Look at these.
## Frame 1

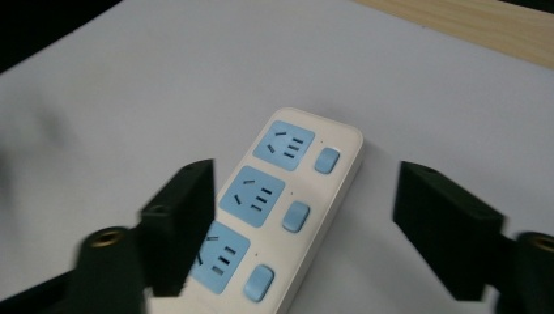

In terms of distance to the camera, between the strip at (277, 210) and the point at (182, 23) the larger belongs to the point at (182, 23).
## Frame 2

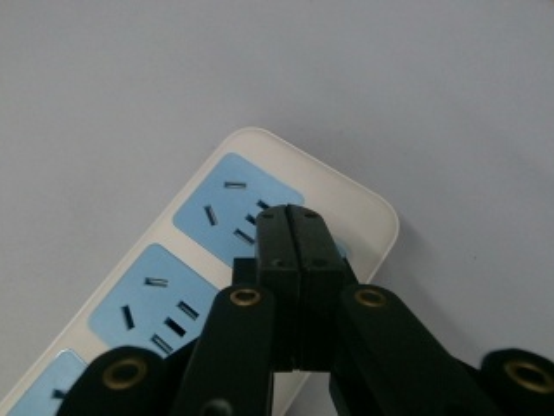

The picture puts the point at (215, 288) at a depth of 0.118 m.
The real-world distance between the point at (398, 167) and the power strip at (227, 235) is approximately 0.083 m.
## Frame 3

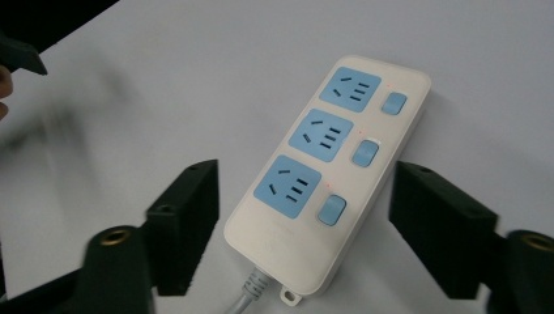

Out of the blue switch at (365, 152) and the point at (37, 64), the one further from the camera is the point at (37, 64).
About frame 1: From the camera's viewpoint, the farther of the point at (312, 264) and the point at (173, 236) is the point at (312, 264).
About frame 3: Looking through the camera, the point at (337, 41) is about 0.268 m away.
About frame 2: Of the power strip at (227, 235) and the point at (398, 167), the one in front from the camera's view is the power strip at (227, 235).
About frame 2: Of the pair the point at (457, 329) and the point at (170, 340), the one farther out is the point at (457, 329).
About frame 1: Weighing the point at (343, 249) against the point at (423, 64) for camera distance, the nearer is the point at (343, 249).
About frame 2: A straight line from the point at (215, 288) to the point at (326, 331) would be 0.052 m long.
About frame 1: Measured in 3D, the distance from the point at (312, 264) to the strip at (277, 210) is 0.043 m.
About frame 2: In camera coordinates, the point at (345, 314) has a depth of 0.067 m.
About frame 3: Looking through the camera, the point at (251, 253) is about 0.167 m away.
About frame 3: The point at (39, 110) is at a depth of 0.357 m.
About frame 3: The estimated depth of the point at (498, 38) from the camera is 0.221 m.
